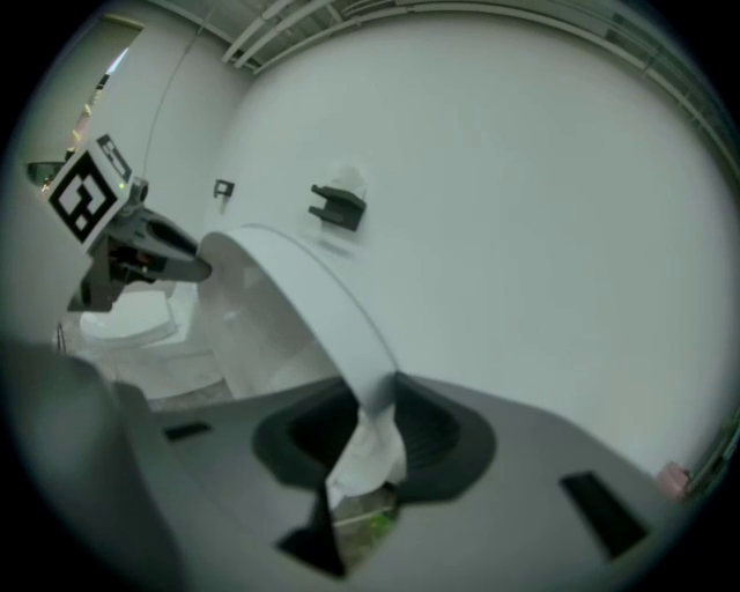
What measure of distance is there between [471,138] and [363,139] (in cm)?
36.6

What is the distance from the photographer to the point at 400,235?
488mm

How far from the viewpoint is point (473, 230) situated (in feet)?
1.337

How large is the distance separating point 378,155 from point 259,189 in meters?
0.713

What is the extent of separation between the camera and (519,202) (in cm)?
35.0

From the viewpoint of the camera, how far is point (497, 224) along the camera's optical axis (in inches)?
14.98

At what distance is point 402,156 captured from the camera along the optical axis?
46.5cm

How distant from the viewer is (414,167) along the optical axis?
0.455 m

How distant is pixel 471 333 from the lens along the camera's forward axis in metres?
0.425

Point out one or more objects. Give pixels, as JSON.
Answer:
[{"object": "lid", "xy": [313, 301]}]

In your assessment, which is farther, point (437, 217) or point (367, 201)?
point (367, 201)

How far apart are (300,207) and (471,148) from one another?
0.648 m

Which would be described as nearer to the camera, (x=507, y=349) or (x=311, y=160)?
(x=507, y=349)

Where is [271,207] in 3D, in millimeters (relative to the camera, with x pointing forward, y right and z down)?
(728, -507, -400)

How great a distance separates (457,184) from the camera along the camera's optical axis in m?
0.412

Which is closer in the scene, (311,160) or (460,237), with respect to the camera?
(460,237)

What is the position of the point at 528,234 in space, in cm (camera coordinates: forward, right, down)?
(34.8, 39.6, -14.2)

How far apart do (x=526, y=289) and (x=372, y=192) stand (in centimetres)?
52.5
